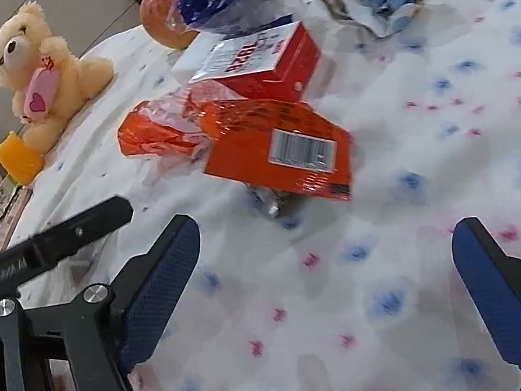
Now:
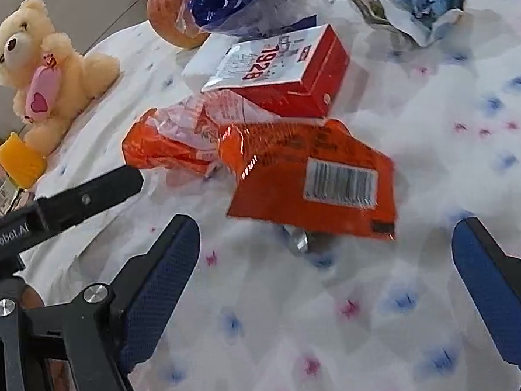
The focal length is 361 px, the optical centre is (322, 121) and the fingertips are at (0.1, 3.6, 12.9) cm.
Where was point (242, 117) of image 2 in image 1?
[222, 100]
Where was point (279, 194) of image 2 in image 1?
[248, 157]
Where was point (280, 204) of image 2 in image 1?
[249, 166]
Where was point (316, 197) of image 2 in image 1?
[280, 161]
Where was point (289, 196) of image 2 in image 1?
[256, 159]
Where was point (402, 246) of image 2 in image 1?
[357, 206]
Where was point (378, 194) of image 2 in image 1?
[336, 161]
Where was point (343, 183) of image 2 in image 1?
[304, 150]
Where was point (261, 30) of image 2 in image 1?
[242, 28]
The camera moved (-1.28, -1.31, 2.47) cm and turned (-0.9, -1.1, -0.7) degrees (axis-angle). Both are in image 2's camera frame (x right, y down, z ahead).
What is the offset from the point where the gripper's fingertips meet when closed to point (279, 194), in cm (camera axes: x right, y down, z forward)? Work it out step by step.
Match in image 1: (248, 157)
Lens distortion: small
With the camera's turn undone = (248, 157) rotated by (0.9, 1.1, 0.7) degrees = (255, 150)
Shift in y = 150 − 194 = -44 px
Pixels from centre = 150 − 121 = 29 px
Depth = (focal length × move down − pixels from centre × move ahead) / shift = (361 × (-1.31) − 29 × 2.47) / (-44) = (-472.91 − 71.63) / (-44) = -544.54 / (-44) = 12.4 cm
Right of the camera = (x − centre x) × depth / focal length = (279 − 322) × 12.4 / 361 = -1.5 cm
Down from the camera = (y − centre y) × depth / focal length = (194 − 121) × 12.4 / 361 = 2.5 cm
From the fingertips = (right, down, depth) − fingertips = (-1.5, 2.5, 12.4) − (0.1, 3.6, 12.9) = (-1.6, -1.1, -0.5) cm
Would the fingertips close on that exact spot? maybe
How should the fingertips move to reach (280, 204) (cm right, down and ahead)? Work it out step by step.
Match in image 1: (249, 166)
Lens distortion: small
With the camera's turn undone = (249, 166) rotated by (0.9, 1.1, 0.7) degrees = (256, 159)
Shift in y = 159 − 204 = -45 px
Pixels from centre = 159 − 121 = 38 px
Depth = (focal length × move down − pixels from centre × move ahead) / shift = (361 × (-1.31) − 38 × 2.47) / (-45) = (-472.91 − 93.86) / (-45) = -566.77 / (-45) = 12.6 cm
Right of the camera = (x − centre x) × depth / focal length = (280 − 322) × 12.6 / 361 = -1.5 cm
Down from the camera = (y − centre y) × depth / focal length = (204 − 121) × 12.6 / 361 = 2.9 cm
From the fingertips = (right, down, depth) − fingertips = (-1.5, 2.9, 12.6) − (0.1, 3.6, 12.9) = (-1.6, -0.7, -0.3) cm
Would the fingertips close on that exact spot? yes
